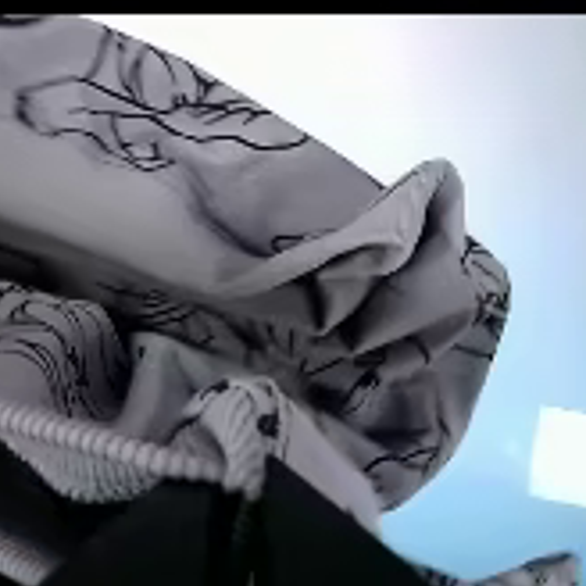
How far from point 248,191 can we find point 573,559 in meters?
0.276

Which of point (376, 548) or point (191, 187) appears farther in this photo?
point (191, 187)

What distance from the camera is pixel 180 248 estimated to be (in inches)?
16.26

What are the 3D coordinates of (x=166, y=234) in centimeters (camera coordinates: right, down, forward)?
(-6.4, -3.0, 41.3)

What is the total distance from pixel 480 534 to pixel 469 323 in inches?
5.07

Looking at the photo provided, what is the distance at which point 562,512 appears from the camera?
472 mm

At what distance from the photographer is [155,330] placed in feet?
1.419

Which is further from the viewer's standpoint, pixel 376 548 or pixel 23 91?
pixel 23 91

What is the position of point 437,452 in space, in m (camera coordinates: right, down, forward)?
(0.077, 0.085, 0.442)

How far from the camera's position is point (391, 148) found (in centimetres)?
44.0

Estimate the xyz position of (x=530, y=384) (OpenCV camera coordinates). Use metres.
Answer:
(0.131, 0.051, 0.465)

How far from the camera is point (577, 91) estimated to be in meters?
0.452

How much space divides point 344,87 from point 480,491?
0.233m

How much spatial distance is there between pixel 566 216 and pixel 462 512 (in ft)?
0.565

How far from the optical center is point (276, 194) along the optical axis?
0.433 metres

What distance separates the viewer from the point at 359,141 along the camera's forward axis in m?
0.437

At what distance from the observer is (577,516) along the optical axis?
47.3 centimetres

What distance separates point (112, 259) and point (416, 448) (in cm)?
18.8

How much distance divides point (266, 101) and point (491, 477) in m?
0.240

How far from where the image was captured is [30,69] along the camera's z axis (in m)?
0.402

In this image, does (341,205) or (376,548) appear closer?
(376,548)
